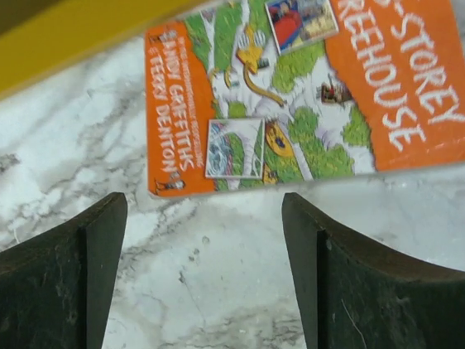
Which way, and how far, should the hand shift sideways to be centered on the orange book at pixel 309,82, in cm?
Something like 6.3 centimetres to the right.
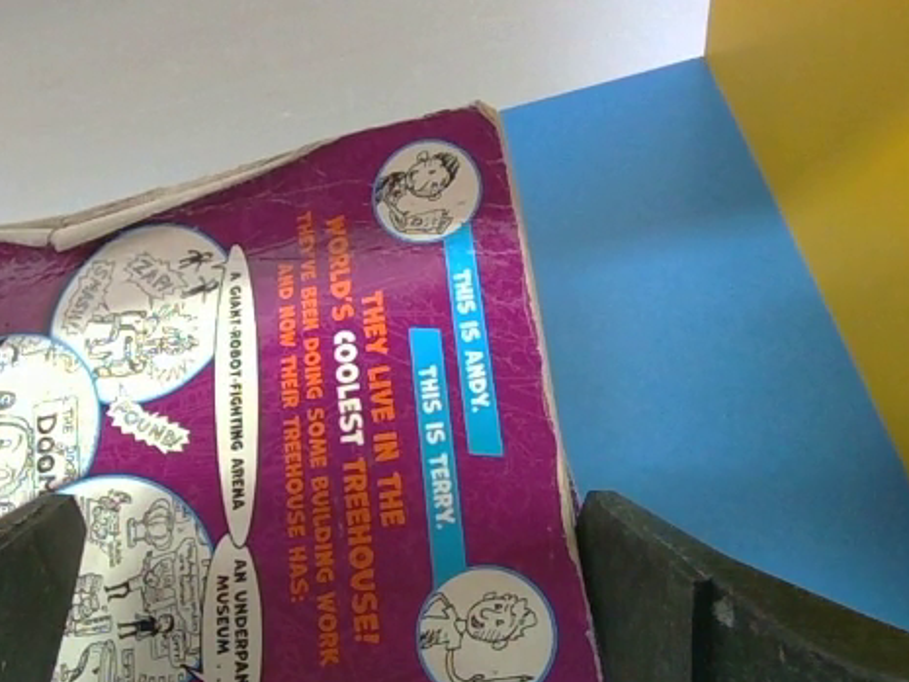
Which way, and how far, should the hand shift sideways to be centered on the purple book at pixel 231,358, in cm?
Something like 1.9 centimetres to the left.
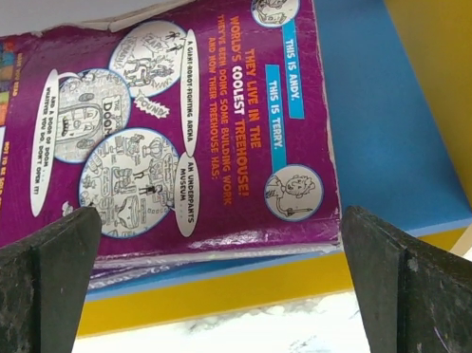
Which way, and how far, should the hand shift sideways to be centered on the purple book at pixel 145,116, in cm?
Something like 3.5 centimetres to the left.
